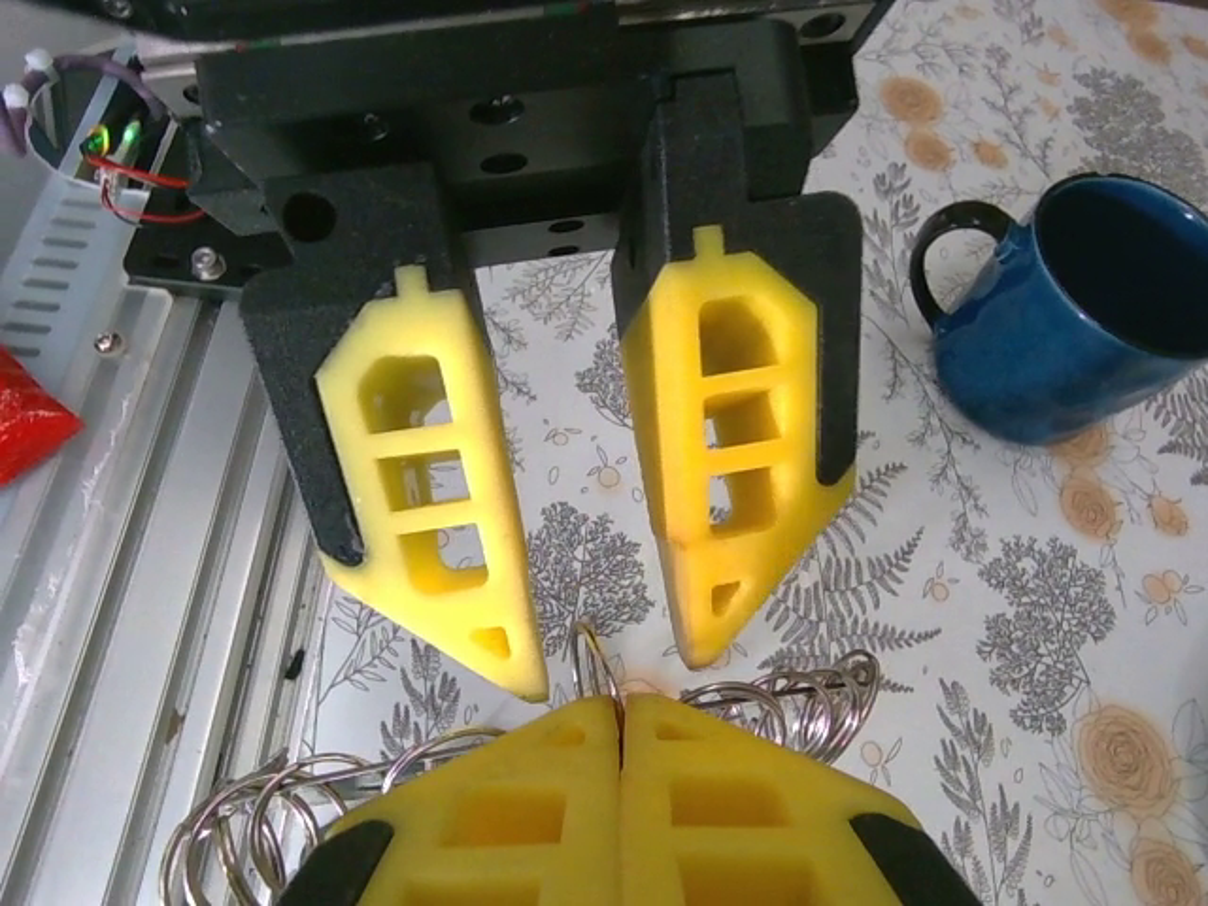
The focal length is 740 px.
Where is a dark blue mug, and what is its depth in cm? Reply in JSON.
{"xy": [1084, 316], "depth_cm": 26.2}
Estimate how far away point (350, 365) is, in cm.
9.1
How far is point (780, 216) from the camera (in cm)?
9.4
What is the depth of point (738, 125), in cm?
9.1
